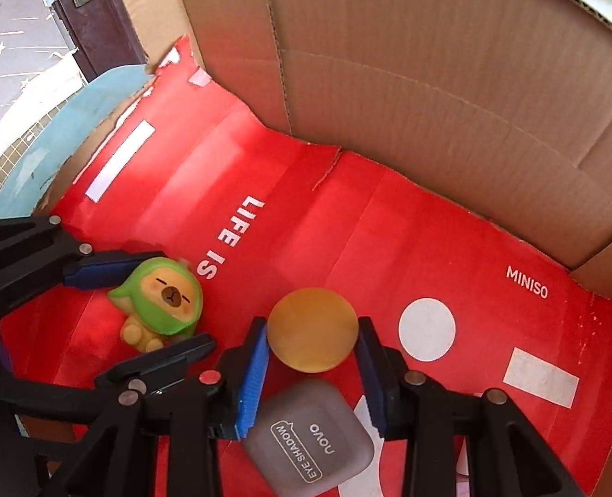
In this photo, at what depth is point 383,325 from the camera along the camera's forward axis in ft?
0.420

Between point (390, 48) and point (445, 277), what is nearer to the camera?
point (390, 48)

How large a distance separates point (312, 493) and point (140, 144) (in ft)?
0.674

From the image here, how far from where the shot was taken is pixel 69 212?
12.2 centimetres

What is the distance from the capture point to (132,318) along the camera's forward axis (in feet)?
0.346

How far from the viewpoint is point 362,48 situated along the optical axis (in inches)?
4.04

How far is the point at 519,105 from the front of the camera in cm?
8.1

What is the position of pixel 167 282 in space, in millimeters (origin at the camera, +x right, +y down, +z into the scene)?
(-63, 15, 117)

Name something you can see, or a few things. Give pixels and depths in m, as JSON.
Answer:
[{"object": "grey eye shadow case", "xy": [310, 441], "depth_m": 0.091}, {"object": "orange round disc", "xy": [312, 329], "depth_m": 0.109}]

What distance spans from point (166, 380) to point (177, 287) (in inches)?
1.68

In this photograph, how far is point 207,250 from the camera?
0.153 m

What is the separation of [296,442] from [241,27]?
0.201 metres

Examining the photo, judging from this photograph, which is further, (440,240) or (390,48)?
(440,240)

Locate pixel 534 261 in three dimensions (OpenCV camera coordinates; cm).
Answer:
(14.0, 0.7, 13.2)

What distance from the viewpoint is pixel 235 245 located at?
15.3 centimetres

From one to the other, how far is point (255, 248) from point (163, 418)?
4.01 inches

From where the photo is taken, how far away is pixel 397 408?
0.068 meters

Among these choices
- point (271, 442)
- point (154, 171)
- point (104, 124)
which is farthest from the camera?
point (154, 171)
